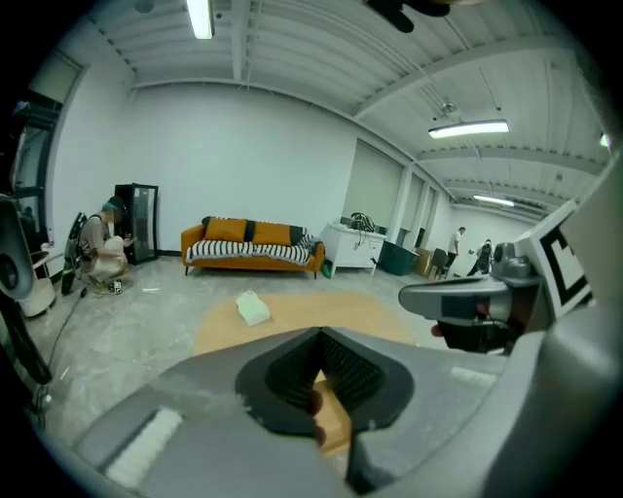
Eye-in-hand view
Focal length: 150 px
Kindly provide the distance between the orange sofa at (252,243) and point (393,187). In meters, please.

Roughly 3.219 meters.

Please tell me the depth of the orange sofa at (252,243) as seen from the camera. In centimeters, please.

Close to 178.8 centimeters.

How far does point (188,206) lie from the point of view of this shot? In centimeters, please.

Somewhere near 160.7 centimeters.

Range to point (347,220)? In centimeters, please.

That's 271.5 centimeters.

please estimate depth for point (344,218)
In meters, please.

Estimated at 2.741 meters.

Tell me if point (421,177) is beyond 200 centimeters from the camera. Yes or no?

Yes

